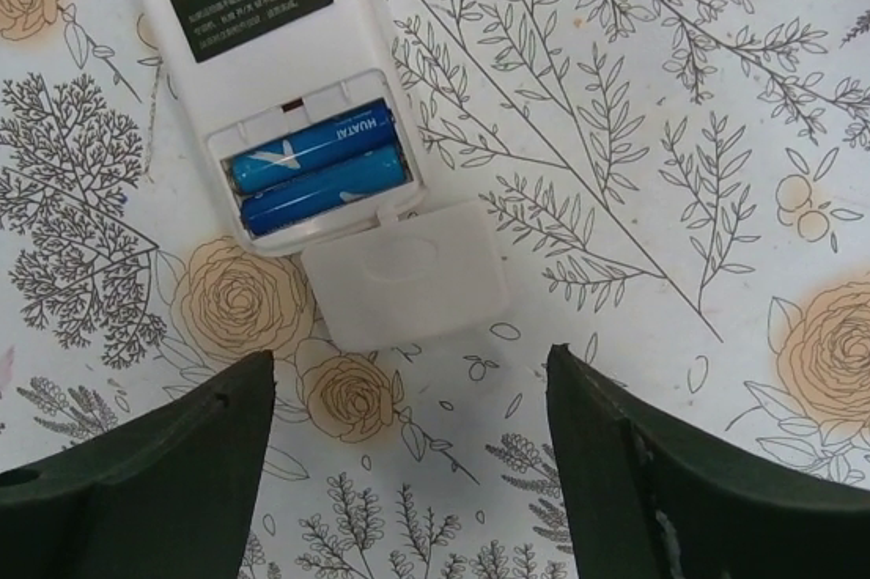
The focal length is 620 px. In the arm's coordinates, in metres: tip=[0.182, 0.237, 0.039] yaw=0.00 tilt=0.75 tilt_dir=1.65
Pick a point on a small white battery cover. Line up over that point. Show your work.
Small white battery cover: pixel (409, 280)
Going straight down, the gripper lands at: (417, 345)
Offset right in the image ≈ -0.002 m
Offset up in the image ≈ 0.018 m
Image right, in the arm's axes = (cos(yaw), sin(yaw)) = (cos(0.00), sin(0.00)) = (1.000, 0.000)
Image up, in the arm's axes = (-sin(yaw), cos(yaw)) = (0.000, 1.000)
Move = offset right × image right + offset up × image up = -0.002 × (1.000, 0.000) + 0.018 × (0.000, 1.000) = (-0.002, 0.018) m
Goal = tip + move = (0.182, 0.237) + (-0.002, 0.018) = (0.180, 0.255) m
Length of the move = √((-0.002)² + 0.018²) = 0.018 m
Lined up to begin with (within 0.02 m)? 0.018 < 0.02, so yes
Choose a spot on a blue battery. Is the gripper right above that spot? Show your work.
Blue battery: pixel (364, 129)
Going straight down, the gripper lands at: (417, 345)
Offset right in the image ≈ -0.012 m
Offset up in the image ≈ 0.057 m
Image right, in the arm's axes = (cos(yaw), sin(yaw)) = (cos(0.00), sin(0.00)) = (1.000, 0.000)
Image up, in the arm's axes = (-sin(yaw), cos(yaw)) = (0.000, 1.000)
Move = offset right × image right + offset up × image up = -0.012 × (1.000, 0.000) + 0.057 × (0.000, 1.000) = (-0.012, 0.057) m
Goal = tip + move = (0.182, 0.237) + (-0.012, 0.057) = (0.170, 0.294) m
Length of the move = √((-0.012)² + 0.057²) = 0.058 m
Lined up (within 0.02 m)? 0.058 ≥ 0.02, so no
